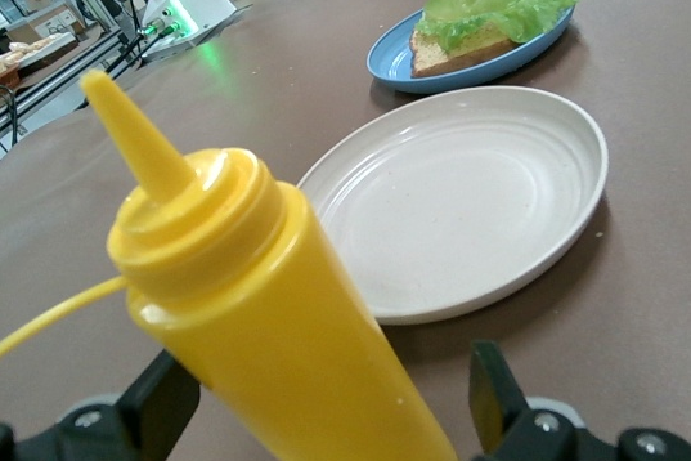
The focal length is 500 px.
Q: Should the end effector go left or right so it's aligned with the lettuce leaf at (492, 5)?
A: Right!
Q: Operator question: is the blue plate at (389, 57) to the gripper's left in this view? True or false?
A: false
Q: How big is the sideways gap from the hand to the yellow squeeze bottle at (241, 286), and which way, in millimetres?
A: Approximately 15 millimetres to the left.
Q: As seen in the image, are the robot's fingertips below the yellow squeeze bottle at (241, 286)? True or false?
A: True.
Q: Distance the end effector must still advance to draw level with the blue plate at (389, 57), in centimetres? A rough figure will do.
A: Roughly 35 centimetres ahead of the tips.
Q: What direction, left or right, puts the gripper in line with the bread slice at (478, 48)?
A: I'm going with right.
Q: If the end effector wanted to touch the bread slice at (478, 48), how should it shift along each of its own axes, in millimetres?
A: It's 104 millimetres to the right, 134 millimetres up and 276 millimetres forward.
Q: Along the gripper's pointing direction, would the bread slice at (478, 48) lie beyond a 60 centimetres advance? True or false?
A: false
